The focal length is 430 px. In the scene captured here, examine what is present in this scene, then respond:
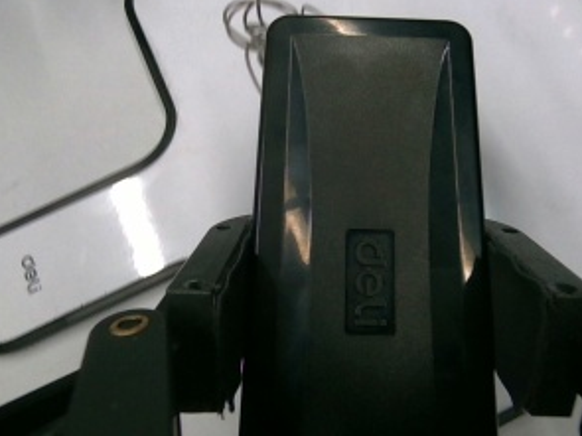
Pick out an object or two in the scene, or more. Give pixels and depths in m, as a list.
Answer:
- scribble [247, 24]: 0.166 m
- eraser [363, 223]: 0.078 m

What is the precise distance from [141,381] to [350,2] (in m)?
0.158

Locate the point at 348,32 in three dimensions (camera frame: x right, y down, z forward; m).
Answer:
(0.012, -0.039, 0.088)

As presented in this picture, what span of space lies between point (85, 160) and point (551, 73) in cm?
17.1

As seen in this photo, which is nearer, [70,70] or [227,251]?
[227,251]

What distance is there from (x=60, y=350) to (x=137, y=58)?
0.358 feet

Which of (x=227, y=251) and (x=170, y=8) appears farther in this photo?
(x=170, y=8)

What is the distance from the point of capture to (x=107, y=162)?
0.521 ft

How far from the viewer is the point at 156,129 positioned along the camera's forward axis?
160mm

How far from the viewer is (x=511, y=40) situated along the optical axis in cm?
15.2

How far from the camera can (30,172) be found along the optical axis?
0.530 ft

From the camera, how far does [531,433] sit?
0.355 feet

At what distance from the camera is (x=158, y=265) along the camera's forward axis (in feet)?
0.470

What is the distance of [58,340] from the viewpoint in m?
0.140

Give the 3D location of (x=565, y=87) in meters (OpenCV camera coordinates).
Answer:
(0.097, -0.046, 0.145)

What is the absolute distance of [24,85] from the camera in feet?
0.567

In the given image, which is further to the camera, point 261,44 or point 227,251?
point 261,44

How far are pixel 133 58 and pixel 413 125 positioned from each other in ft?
0.427
